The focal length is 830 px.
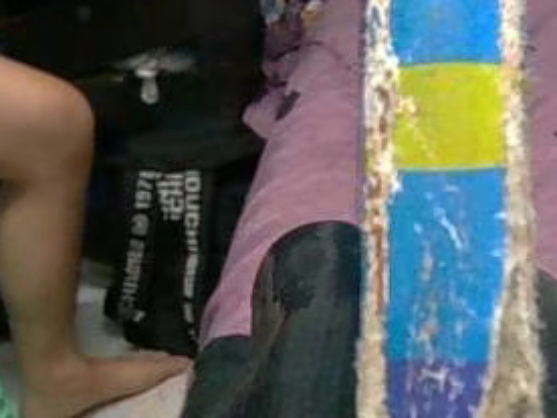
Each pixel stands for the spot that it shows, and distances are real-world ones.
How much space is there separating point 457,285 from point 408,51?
20 mm

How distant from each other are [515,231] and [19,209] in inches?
37.86

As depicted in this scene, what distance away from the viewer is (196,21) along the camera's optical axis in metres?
1.14

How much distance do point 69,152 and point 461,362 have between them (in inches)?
36.68

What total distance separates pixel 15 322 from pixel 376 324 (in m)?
1.04

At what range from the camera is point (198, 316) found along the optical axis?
118.5cm

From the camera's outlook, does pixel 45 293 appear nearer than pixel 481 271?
No

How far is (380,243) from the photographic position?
0.202 ft

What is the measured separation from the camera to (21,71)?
930mm

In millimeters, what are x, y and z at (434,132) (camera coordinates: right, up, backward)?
(12, 6, -63)

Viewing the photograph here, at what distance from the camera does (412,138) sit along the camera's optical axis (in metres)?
0.06

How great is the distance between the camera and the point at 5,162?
3.045 ft

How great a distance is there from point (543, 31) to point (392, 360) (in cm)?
107.3

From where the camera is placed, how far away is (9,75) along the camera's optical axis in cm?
91.5

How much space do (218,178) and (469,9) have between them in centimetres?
111.6

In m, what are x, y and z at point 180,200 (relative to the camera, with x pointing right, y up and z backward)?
(-0.136, 0.011, -1.163)

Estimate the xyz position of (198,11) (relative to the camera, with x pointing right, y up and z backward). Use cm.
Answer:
(-10.8, 27.1, -113.4)

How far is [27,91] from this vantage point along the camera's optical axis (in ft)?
3.02

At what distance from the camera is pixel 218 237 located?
1188 mm
